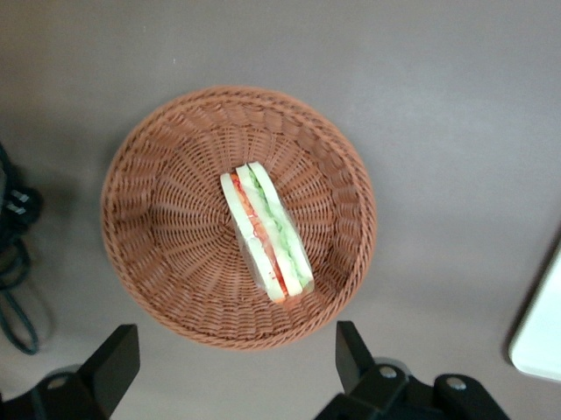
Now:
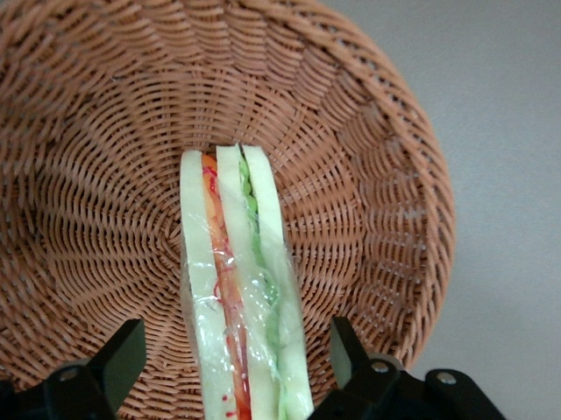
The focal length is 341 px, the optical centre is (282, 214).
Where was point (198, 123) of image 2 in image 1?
[223, 159]
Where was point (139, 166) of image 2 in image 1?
[200, 190]
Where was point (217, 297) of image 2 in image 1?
[255, 235]
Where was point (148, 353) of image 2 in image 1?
[231, 294]
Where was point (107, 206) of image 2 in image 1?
[189, 216]
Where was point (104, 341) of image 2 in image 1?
[205, 294]
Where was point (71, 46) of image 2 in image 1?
[155, 142]
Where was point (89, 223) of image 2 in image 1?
[182, 228]
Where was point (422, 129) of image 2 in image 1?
[332, 129]
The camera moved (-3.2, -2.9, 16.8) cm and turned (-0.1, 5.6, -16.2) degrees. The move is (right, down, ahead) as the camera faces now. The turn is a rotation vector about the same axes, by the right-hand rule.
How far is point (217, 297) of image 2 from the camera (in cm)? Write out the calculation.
Same point in image 1: (255, 235)
Lens distortion: small
Without the rotation = (255, 235) rotated by (0.1, -5.6, 16.2) degrees = (217, 221)
Disparity in y = 221 - 297 = -76 px
Pixels from centre = 221 - 214 = 7 px
Depth = (focal length * move down - pixels from centre * move ahead) / disparity = (341 * (-2.9) - 7 * 16.8) / (-76) = (-988.9 - 117.6) / (-76) = -1106.5 / (-76) = 14.6 cm
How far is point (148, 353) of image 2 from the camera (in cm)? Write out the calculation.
Same point in image 1: (231, 294)
Lens distortion: small
Without the rotation = (231, 294) rotated by (0.1, -5.6, 16.2) degrees = (176, 273)
Disparity in y = 273 - 353 = -80 px
Pixels from centre = 273 - 214 = 59 px
Depth = (focal length * move down - pixels from centre * move ahead) / disparity = (341 * (-2.9) - 59 * 16.8) / (-80) = (-988.9 - 991.2) / (-80) = -1980.1 / (-80) = 24.8 cm
